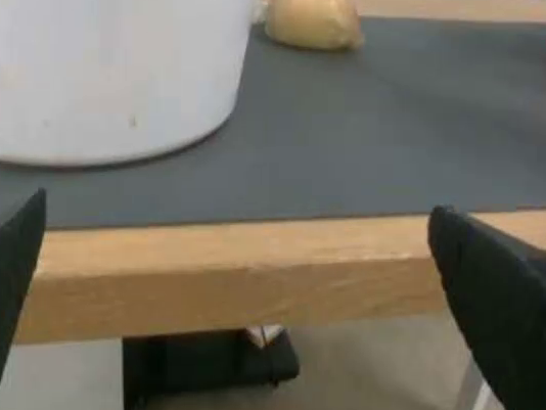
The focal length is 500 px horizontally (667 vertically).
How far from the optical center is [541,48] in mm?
570

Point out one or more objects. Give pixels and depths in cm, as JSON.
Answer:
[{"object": "bowl", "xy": [55, 14], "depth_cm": 19.7}]

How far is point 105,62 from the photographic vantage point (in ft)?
0.717

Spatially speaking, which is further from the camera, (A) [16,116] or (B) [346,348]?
(B) [346,348]

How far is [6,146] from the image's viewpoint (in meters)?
0.218

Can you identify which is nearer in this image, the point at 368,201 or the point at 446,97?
the point at 368,201

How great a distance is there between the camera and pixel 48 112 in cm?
21.6

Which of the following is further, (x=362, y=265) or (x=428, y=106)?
(x=428, y=106)

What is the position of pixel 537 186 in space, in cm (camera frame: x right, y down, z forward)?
(14.2, -0.7, 29.2)

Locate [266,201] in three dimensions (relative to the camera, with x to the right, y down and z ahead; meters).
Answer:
(-0.004, -0.001, 0.241)

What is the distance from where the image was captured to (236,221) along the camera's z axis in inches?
8.94

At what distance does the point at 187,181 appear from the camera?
0.245 meters

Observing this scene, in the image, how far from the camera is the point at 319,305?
229mm

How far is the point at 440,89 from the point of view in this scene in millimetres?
408

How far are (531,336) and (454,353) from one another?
150.4 cm

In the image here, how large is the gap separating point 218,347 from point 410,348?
580 mm

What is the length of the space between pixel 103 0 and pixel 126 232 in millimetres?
76

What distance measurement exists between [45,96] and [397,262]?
168mm
